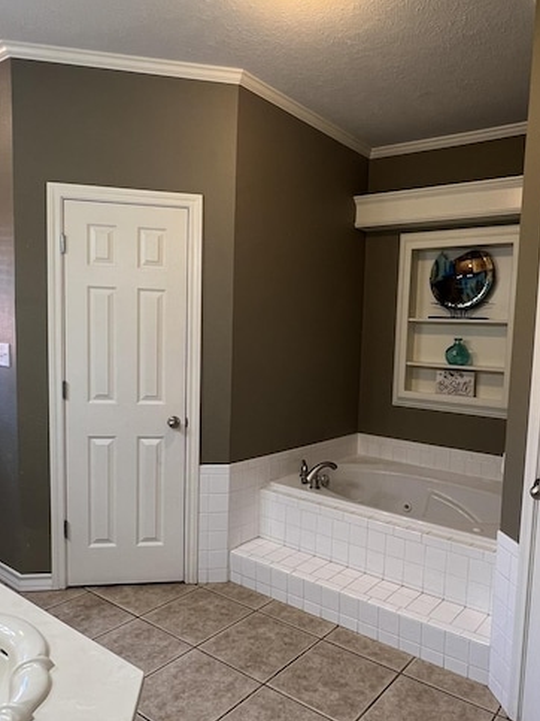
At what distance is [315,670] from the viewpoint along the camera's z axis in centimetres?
219

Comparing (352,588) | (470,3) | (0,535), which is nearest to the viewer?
(470,3)

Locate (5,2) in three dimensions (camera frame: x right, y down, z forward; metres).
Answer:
(-1.03, -1.41, 2.37)

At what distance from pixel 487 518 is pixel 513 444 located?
1307mm

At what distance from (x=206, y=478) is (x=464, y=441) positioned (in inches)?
66.6

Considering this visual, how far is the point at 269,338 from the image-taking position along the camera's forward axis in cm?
311

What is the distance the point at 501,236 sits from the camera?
10.5 feet

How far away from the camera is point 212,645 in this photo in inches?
93.5

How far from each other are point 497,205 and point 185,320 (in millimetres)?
1841

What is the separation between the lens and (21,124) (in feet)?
9.09

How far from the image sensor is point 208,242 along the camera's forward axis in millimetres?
2861

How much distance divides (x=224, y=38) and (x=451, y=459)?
2.67 metres

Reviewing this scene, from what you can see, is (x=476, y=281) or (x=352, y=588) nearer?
(x=352, y=588)

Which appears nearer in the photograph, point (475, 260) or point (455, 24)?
point (455, 24)

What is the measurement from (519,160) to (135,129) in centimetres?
216

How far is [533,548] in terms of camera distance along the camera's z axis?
1.77 m

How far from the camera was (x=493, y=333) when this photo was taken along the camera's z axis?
3437mm

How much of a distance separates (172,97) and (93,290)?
1.01 meters

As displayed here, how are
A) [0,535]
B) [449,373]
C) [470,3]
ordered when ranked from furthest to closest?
[449,373] → [0,535] → [470,3]

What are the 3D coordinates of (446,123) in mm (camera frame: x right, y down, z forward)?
(1057, -1397, 3248)

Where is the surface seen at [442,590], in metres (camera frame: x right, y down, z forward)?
(0.80, 1.06, 2.44)

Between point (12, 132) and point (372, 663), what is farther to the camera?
point (12, 132)

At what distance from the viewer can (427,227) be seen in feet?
11.5
